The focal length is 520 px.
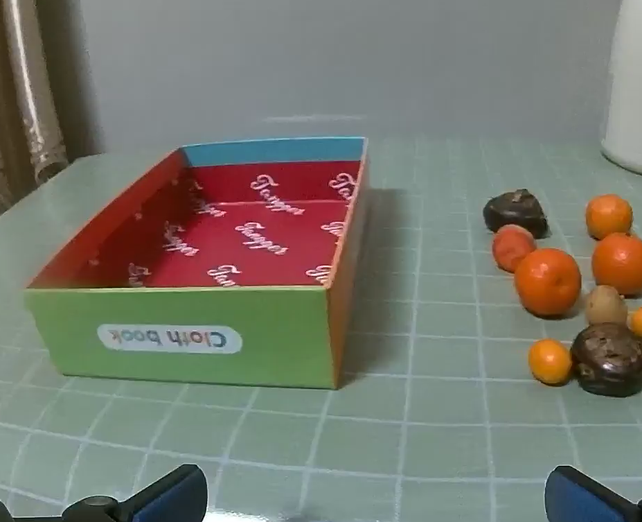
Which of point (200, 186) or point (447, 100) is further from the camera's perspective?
point (447, 100)

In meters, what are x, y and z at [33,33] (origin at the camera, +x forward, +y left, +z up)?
(0.624, 0.422, 0.347)

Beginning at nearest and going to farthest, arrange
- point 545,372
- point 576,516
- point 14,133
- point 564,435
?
point 576,516, point 564,435, point 545,372, point 14,133

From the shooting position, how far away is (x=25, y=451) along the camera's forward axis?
214 millimetres

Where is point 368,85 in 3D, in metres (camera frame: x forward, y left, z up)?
(0.637, -0.056, 0.226)

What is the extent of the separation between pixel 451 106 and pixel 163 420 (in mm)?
534

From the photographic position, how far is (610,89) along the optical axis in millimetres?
486

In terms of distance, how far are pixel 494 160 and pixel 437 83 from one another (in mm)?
154

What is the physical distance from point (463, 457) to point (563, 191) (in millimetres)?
332

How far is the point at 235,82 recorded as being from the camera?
673 mm

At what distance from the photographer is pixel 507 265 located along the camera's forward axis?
1.050ft

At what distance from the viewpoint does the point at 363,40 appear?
0.612 meters

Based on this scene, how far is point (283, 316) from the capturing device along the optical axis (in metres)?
0.221

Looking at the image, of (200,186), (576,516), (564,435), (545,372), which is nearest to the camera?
(576,516)

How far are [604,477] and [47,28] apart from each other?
33.94 inches

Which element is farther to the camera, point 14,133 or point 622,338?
point 14,133

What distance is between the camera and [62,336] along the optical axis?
0.248 meters

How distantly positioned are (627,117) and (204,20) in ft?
1.748

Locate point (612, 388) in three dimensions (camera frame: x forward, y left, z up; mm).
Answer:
(210, -136, -56)

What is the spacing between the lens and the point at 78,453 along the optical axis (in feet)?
0.694

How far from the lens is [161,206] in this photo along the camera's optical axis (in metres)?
0.402

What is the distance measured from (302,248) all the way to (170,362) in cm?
15.0

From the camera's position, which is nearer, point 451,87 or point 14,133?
point 451,87
